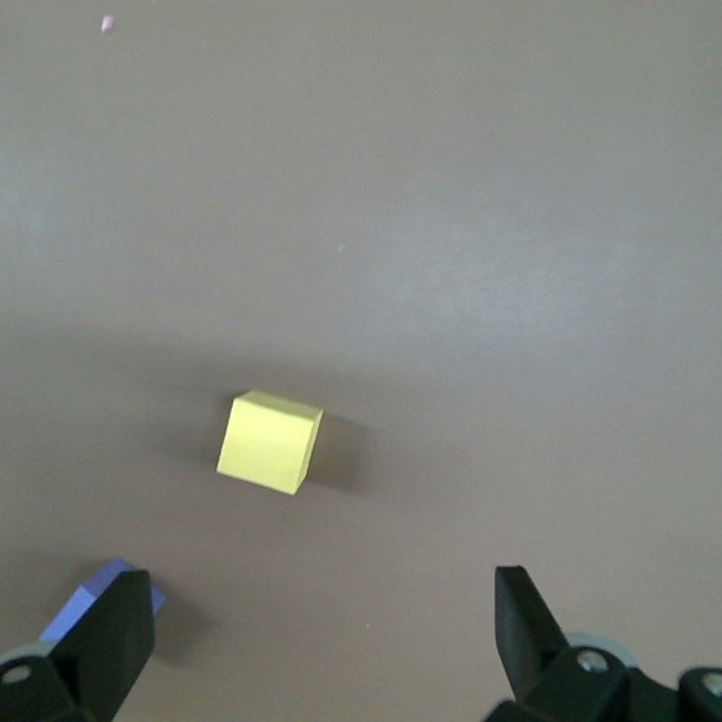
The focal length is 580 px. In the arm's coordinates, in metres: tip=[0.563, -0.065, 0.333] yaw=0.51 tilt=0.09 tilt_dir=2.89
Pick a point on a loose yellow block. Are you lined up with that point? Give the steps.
Loose yellow block: at (268, 441)
Going straight down, the gripper lands at: (372, 411)
Error right in the picture ≈ -0.077 m
Error up in the picture ≈ -0.014 m
Picture right, in the arm's axes = (cos(yaw), sin(yaw)) = (cos(0.51), sin(0.51)) = (0.873, 0.488)
Picture up, in the arm's axes = (-sin(yaw), cos(yaw)) = (-0.488, 0.873)
Move = error right × picture right + error up × picture up = -0.077 × (0.873, 0.488) + (-0.014) × (-0.488, 0.873) = (-0.060, -0.050) m
Goal = tip + move = (0.563, -0.065) + (-0.060, -0.050) = (0.503, -0.115) m
Distance to move = √((-0.060)² + (-0.050)²) = 0.078 m
Lined up (within 0.02 m)? 0.078 ≥ 0.02, so no
